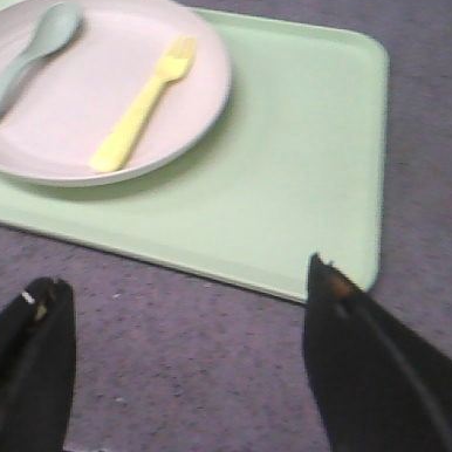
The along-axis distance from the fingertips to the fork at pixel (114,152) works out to 11.5 in.
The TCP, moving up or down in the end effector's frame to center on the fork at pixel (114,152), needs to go 2.8 in down.
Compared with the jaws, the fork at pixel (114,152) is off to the left.
